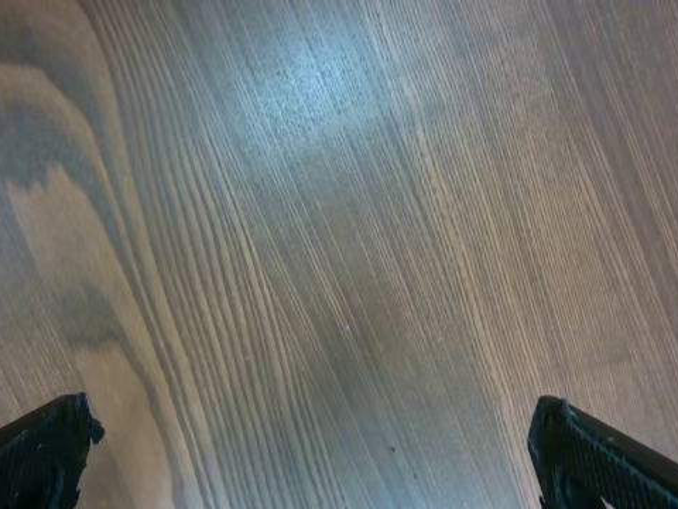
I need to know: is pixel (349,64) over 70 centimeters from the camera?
No.
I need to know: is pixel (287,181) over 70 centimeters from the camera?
No.
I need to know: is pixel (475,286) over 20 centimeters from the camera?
Yes.
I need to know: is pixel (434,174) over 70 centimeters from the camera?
No.
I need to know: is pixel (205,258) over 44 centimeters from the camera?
No.
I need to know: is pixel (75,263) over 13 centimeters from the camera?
Yes.
